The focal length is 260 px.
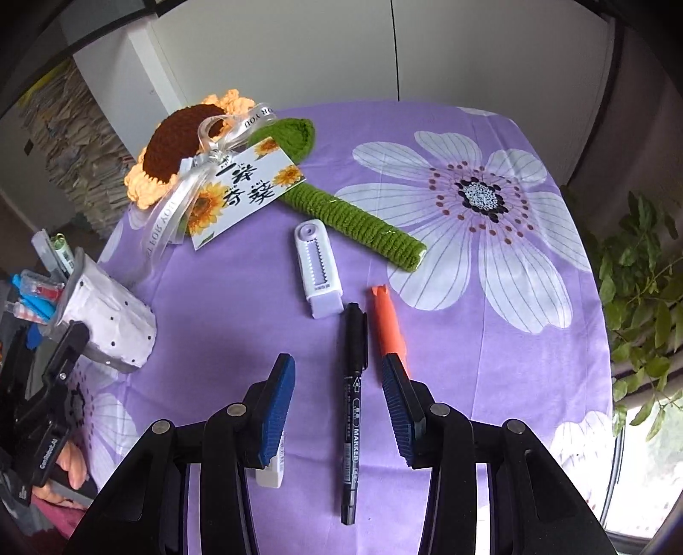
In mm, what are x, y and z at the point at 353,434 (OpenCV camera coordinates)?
(8, 78, 128)

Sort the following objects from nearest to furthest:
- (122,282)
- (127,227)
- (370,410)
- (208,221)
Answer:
(370,410)
(208,221)
(122,282)
(127,227)

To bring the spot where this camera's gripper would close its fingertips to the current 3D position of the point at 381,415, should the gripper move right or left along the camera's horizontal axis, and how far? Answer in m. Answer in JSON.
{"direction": "right", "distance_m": 0.023}

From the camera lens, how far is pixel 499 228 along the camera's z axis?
18.4cm

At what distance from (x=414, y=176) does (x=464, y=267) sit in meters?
0.102

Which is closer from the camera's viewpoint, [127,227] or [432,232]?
[432,232]

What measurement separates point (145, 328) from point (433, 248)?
0.779ft

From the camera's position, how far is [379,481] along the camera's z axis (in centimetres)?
12.0

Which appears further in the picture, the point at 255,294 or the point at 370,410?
the point at 255,294

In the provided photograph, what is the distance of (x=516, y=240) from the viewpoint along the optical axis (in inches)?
6.95

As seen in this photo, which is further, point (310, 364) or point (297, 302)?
point (297, 302)

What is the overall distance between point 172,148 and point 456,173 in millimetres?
306

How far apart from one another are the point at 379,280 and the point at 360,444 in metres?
0.107

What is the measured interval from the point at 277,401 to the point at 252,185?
18.2cm

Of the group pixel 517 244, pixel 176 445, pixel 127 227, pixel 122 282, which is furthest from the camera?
pixel 127 227

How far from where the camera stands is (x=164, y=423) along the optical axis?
6.4cm

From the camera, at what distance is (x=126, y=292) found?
16.3 cm

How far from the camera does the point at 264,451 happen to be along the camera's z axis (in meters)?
0.068

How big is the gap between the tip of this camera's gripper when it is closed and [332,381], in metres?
0.029

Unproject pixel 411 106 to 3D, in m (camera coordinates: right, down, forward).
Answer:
(0.100, -0.257, 0.290)

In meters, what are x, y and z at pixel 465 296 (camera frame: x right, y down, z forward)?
(0.085, 0.003, 0.164)

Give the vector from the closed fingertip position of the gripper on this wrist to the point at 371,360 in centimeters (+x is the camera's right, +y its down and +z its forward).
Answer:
(1.8, 0.5, 2.6)

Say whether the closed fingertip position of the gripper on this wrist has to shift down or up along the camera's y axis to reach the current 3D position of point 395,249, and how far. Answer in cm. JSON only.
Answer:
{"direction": "up", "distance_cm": 6.4}

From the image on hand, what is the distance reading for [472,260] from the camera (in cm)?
17.4

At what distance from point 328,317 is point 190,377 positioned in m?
0.113

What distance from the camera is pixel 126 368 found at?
6.45 inches

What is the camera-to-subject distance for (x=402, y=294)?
171mm
